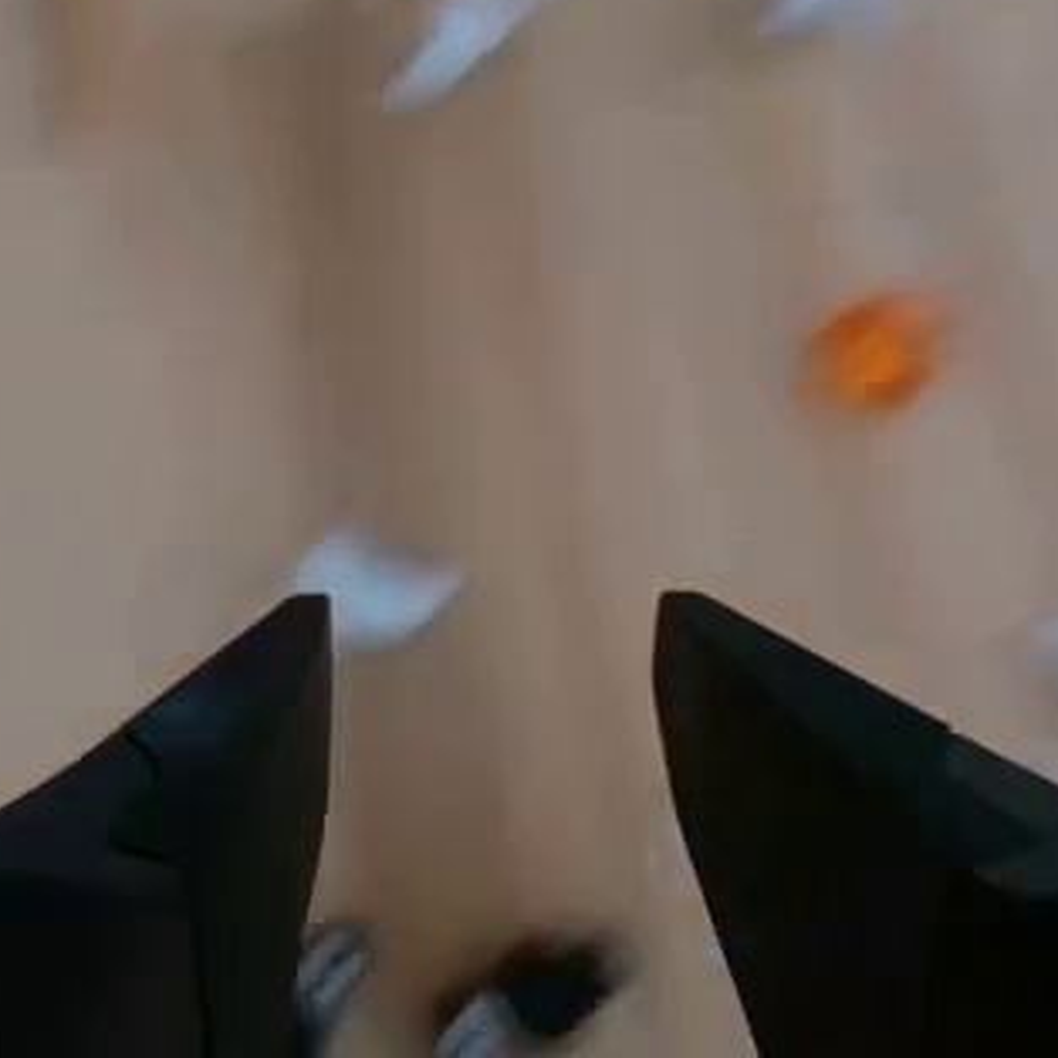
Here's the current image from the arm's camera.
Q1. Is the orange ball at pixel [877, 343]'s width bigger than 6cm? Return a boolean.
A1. false

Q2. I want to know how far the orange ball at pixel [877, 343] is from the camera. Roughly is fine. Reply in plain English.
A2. The z-distance from the camera to the orange ball at pixel [877, 343] is 0.22m.

